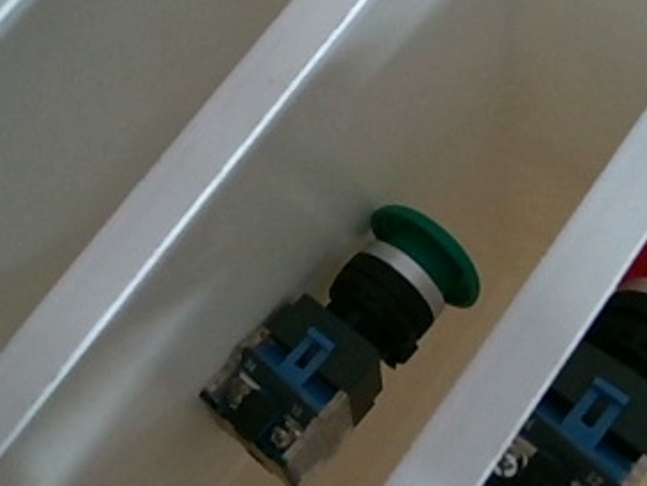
the point at x=169, y=395 observed depth: 22.1cm
direct distance the green-capped button @ x=355, y=319–the red-capped button @ x=645, y=371: 8.1cm
the point at x=169, y=395 / the point at x=544, y=10 distance: 14.2cm
more distant of the green-capped button @ x=355, y=319 / the red-capped button @ x=645, y=371: The green-capped button
distance camera to the point at x=226, y=222: 19.6cm
